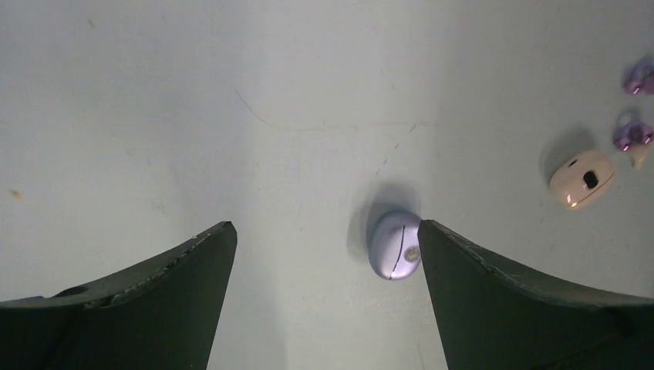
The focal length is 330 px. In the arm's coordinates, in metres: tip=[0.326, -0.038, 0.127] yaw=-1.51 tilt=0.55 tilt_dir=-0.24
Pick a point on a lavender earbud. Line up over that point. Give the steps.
Lavender earbud: at (636, 134)
Where the gripper would land: (299, 158)
Error right in the image ~ 0.314 m
Error up in the image ~ 0.008 m
Image right, in the arm's axes = (cos(yaw), sin(yaw)) = (cos(-1.51), sin(-1.51)) = (0.061, -0.998)
Image up, in the arm's axes = (-sin(yaw), cos(yaw)) = (0.998, 0.061)
Move = error right * image right + error up * image up = 0.314 * (0.061, -0.998) + 0.008 * (0.998, 0.061) = (0.027, -0.313) m
New position = tip + move = (0.326, -0.038) + (0.027, -0.313) = (0.353, -0.351) m
Length of the move = sqrt(0.027**2 + (-0.313)**2) = 0.314 m
Lined up already (within 0.02 m)? 0.314 >= 0.02, so no
